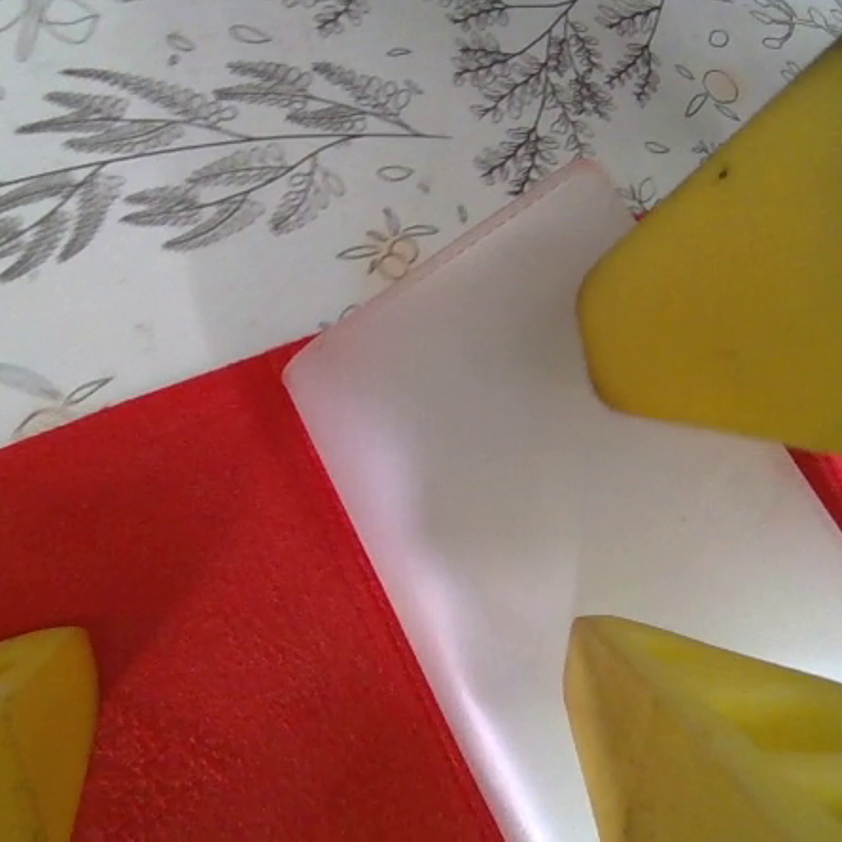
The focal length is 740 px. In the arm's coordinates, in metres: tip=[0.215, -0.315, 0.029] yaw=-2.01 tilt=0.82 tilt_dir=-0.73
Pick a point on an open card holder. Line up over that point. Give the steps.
Open card holder: pixel (178, 559)
Where the gripper would land: (306, 657)
Gap right in the image ≈ -0.018 m
Gap up in the image ≈ 0.013 m
Image right, in the arm's axes = (cos(yaw), sin(yaw)) = (cos(-2.01), sin(-2.01)) = (-0.425, -0.905)
Image up, in the arm's axes = (-sin(yaw), cos(yaw)) = (0.905, -0.425)
Move = gap right × image right + gap up × image up = -0.018 × (-0.425, -0.905) + 0.013 × (0.905, -0.425) = (0.019, 0.011) m
Goal = tip + move = (0.215, -0.315) + (0.019, 0.011) = (0.234, -0.304) m
Distance to move = √(0.019² + 0.011²) = 0.022 m
Lined up before moving (within 0.02 m)? 0.022 ≥ 0.02, so no
